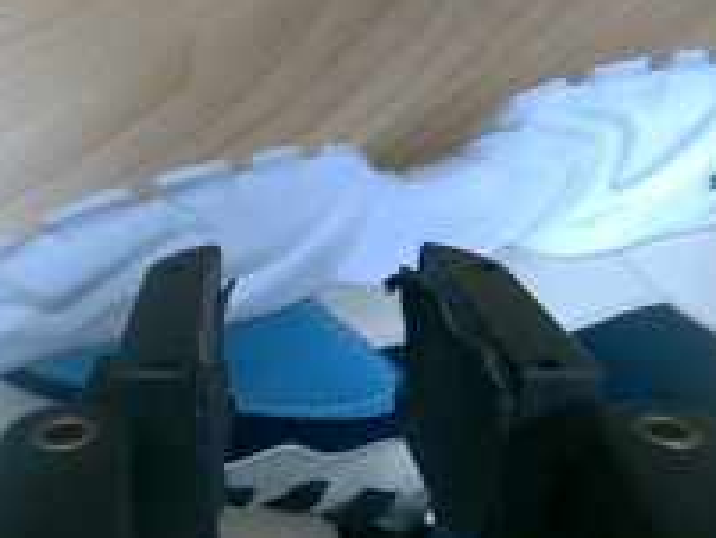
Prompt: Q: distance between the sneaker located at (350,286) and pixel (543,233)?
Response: 4.0 centimetres or so.

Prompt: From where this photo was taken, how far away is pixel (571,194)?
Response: Somewhere near 16.1 centimetres.

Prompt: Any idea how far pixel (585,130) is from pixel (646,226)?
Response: Best guess: 2.4 centimetres.

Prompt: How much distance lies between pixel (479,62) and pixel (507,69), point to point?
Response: My estimate is 1.0 centimetres.

